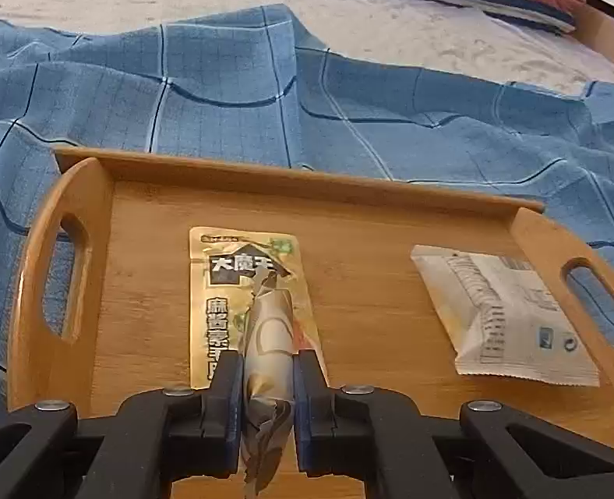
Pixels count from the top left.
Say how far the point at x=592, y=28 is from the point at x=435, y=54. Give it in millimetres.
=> ~790 mm
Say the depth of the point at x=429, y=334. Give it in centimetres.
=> ~32.1 cm
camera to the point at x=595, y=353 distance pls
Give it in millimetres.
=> ~343 mm
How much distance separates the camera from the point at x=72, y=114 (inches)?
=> ~16.1 in
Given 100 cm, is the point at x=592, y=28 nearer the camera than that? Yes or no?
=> no
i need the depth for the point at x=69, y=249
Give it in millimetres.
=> ~294 mm
